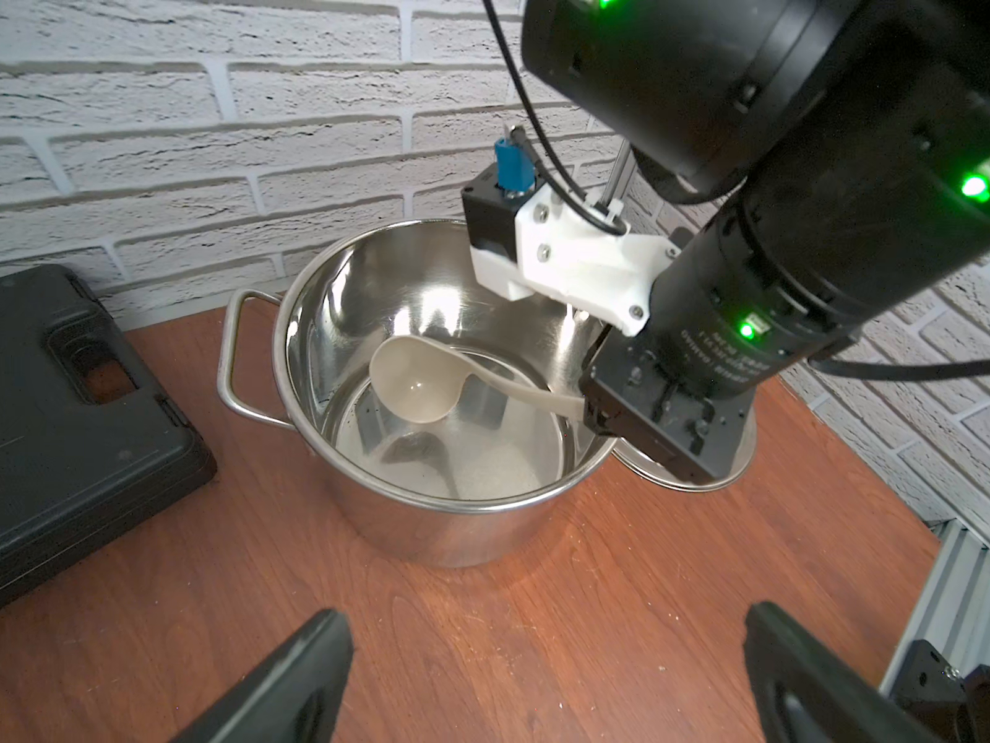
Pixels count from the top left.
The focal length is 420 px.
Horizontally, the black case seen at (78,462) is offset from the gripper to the left.
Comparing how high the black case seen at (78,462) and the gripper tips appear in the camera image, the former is higher.
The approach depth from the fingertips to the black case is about 17.7 cm.
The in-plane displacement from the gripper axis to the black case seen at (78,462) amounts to 33.4 cm left and 9.2 cm down.
